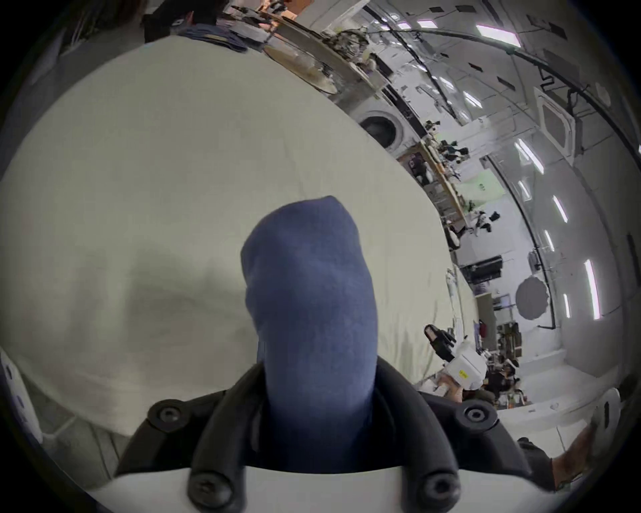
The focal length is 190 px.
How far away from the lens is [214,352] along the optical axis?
190 mm

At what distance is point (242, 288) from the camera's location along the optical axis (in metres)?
0.239

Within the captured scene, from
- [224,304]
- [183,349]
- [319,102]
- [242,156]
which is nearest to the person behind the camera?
[183,349]

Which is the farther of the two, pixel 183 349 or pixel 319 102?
pixel 319 102

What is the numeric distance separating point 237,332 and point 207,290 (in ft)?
0.215

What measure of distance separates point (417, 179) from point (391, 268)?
4.554 metres

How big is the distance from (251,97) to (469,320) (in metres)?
2.817

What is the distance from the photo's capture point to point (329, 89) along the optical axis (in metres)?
1.197

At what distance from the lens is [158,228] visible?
6.95 inches

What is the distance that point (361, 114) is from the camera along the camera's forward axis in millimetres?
1180

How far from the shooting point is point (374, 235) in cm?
52.4

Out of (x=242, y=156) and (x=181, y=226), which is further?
(x=242, y=156)

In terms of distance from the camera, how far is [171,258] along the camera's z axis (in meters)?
0.183

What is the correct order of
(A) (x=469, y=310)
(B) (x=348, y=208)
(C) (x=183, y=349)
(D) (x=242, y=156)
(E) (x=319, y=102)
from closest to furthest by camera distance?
(C) (x=183, y=349)
(D) (x=242, y=156)
(B) (x=348, y=208)
(E) (x=319, y=102)
(A) (x=469, y=310)

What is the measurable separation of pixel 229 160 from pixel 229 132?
76mm

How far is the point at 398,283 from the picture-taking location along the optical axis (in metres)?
0.546

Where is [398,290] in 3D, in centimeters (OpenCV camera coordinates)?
(23.2, 10.0, 53.5)

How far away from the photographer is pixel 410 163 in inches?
160.33

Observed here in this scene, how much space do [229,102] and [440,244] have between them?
4.367ft

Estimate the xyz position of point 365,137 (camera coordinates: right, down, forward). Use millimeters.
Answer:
(222, -595, 809)

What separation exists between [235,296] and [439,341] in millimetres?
512

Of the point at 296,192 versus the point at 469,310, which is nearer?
the point at 296,192

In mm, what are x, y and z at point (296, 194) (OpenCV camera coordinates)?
(-46, -123, 358)
